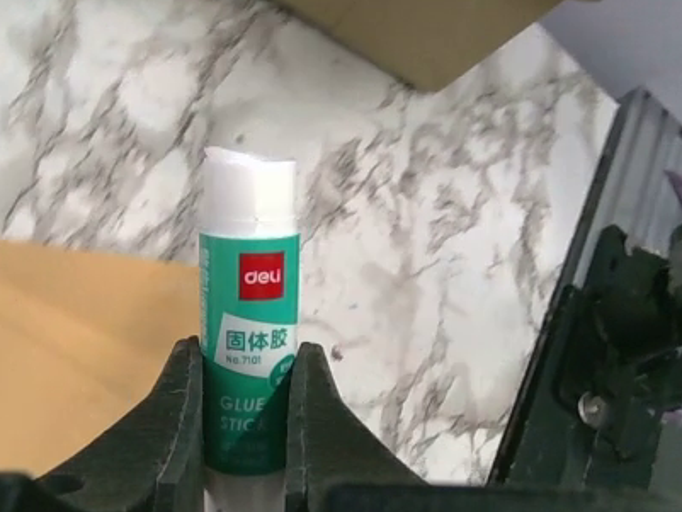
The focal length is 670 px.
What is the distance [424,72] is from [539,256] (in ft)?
0.593

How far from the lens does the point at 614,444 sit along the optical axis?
53.0cm

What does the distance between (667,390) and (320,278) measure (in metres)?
0.334

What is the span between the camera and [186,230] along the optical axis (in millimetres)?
403

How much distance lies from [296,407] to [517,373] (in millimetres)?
437

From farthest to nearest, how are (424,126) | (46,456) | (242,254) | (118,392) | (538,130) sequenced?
1. (538,130)
2. (424,126)
3. (118,392)
4. (46,456)
5. (242,254)

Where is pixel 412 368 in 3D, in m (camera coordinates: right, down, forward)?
(0.048, 0.077, 0.460)

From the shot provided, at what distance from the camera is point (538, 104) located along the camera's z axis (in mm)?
654

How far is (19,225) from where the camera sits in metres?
0.349

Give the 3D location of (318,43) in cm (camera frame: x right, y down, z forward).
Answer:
(-1.8, -16.5, 52.3)

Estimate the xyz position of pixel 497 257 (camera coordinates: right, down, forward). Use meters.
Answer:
(0.124, 0.002, 0.546)

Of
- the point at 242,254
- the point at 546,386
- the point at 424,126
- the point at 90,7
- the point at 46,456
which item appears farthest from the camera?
the point at 424,126

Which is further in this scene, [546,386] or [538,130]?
[538,130]

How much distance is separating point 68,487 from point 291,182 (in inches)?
2.76

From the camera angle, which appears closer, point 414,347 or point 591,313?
point 414,347

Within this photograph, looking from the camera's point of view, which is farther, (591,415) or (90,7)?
(591,415)

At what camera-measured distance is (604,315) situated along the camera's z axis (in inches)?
21.76

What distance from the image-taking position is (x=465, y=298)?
51.0cm

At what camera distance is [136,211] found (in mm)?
389

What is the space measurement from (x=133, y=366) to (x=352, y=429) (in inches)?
11.25

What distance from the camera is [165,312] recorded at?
0.374 m

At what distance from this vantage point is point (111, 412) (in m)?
0.339

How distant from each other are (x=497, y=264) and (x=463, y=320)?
0.067 m
